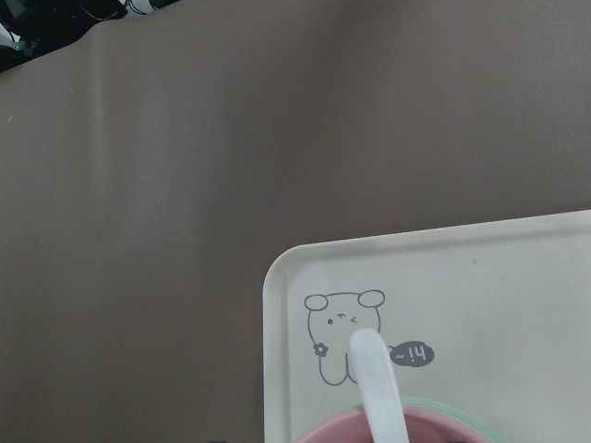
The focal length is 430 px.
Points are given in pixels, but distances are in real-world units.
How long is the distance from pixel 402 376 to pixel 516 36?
25.4 centimetres

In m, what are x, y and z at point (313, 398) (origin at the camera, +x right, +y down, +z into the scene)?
(0.012, 0.124, 0.303)

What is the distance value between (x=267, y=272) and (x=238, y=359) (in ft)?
0.230

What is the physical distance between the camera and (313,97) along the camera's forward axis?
36.6 cm

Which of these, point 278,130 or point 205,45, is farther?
point 205,45

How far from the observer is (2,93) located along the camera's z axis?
55.5 cm

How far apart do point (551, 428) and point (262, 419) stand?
18.5 centimetres

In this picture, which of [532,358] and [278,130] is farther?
[278,130]

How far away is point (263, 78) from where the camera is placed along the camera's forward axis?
0.392m

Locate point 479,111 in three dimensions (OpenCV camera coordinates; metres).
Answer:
(0.131, -0.078, 0.308)

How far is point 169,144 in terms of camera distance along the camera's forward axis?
417 millimetres

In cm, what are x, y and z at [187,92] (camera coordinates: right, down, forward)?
(-10.6, -12.7, 42.5)

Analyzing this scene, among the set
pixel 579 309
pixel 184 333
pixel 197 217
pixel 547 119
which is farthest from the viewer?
pixel 197 217

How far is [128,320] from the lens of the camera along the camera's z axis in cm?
38.6

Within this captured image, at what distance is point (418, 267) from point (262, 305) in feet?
0.399

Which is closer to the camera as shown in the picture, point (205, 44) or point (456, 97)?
point (456, 97)

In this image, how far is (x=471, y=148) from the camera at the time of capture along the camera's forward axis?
30.3 cm

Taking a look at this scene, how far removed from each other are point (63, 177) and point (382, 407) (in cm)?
41.4

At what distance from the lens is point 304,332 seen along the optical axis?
31.7 cm

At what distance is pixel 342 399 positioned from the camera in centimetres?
29.5

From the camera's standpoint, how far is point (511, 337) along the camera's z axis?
0.868ft

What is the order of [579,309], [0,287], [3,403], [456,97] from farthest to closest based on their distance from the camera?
[0,287] → [3,403] → [456,97] → [579,309]

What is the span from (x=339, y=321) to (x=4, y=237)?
39.8 cm
